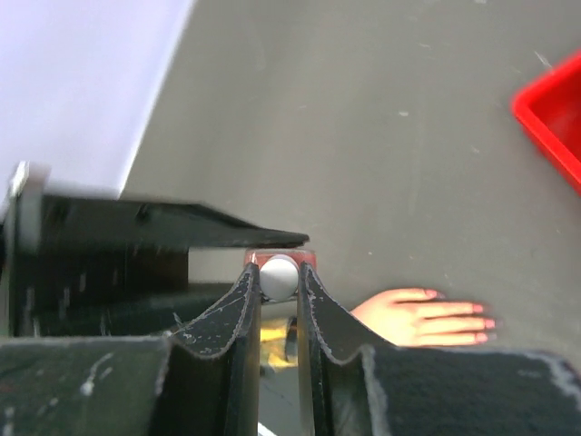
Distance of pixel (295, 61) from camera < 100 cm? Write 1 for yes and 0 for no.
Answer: 1
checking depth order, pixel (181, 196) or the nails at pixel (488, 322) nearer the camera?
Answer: nails at pixel (488, 322)
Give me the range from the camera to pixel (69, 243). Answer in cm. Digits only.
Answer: 13.5
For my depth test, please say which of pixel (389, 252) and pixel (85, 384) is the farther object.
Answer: pixel (389, 252)
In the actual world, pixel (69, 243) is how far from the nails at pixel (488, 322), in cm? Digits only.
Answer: 45.5
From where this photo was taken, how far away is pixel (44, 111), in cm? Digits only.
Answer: 65.9
